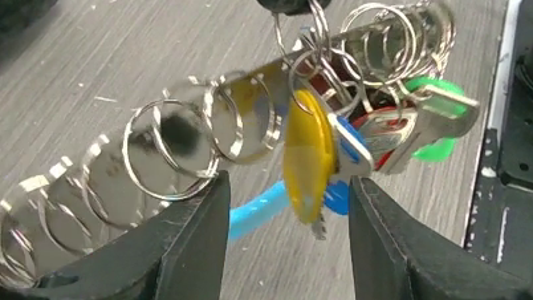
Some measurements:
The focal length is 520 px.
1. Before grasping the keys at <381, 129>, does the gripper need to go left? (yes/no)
no
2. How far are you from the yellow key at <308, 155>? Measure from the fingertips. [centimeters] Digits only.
1.6
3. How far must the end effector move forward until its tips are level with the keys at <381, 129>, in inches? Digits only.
0.7
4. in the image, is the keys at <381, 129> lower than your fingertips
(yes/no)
no
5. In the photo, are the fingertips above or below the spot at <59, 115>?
below
